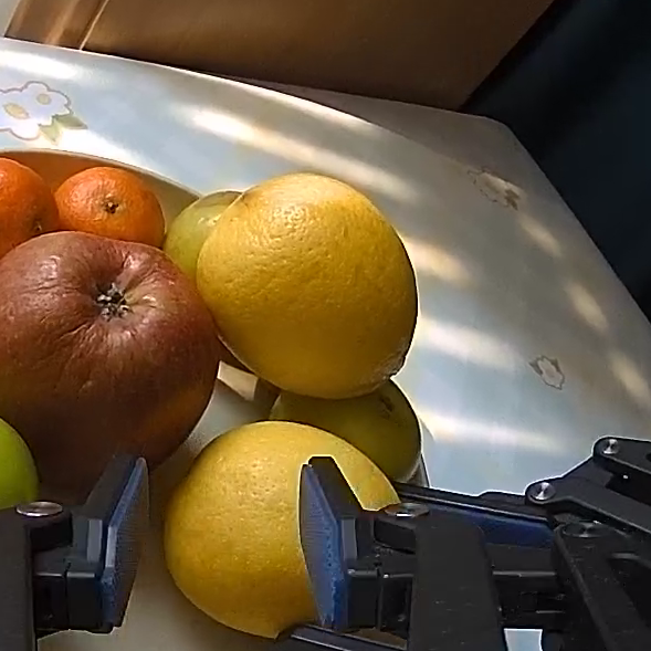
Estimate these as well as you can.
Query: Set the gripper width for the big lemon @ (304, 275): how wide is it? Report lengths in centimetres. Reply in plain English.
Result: The real-world width of the big lemon @ (304, 275) is close to 5.5 cm.
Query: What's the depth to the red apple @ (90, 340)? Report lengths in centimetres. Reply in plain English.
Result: From the lens, the red apple @ (90, 340) is about 18.6 cm away.
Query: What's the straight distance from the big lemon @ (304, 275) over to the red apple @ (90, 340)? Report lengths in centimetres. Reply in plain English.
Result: Between the big lemon @ (304, 275) and the red apple @ (90, 340), the distance is 5.6 cm.
